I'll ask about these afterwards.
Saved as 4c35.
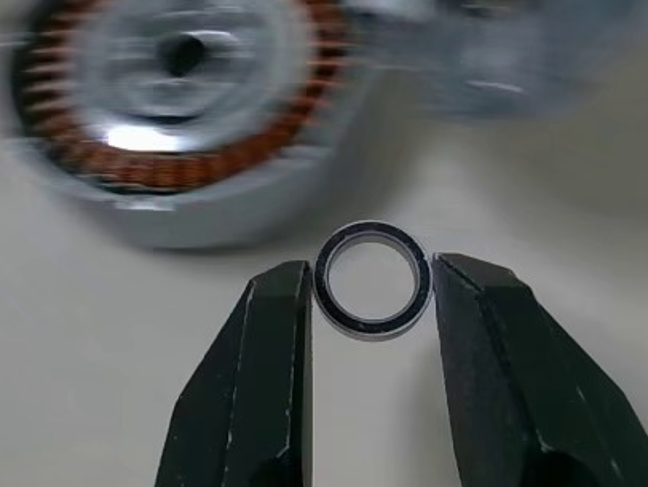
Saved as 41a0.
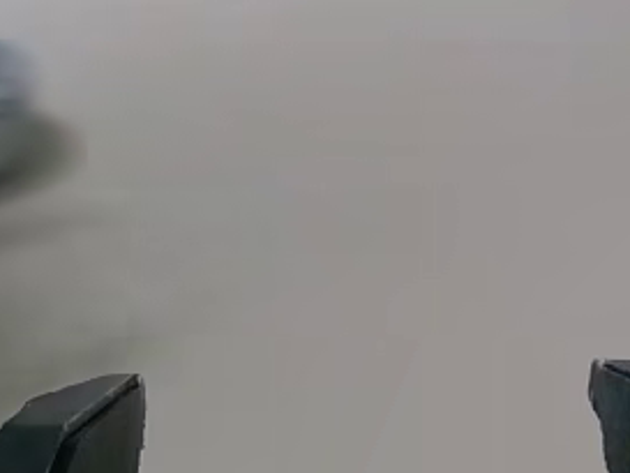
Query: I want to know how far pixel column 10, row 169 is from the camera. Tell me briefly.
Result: The camera is 33.1 centimeters from pixel column 10, row 169.
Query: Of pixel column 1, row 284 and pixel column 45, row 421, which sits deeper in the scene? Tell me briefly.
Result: Looks like pixel column 1, row 284.
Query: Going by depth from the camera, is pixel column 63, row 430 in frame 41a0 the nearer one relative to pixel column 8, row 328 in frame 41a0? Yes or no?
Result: Yes.
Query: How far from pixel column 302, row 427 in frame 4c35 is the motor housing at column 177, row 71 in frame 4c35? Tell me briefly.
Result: Approximately 11.0 centimeters.
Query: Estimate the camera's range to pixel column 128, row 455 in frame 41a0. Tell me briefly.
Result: About 9.2 centimeters from the camera.
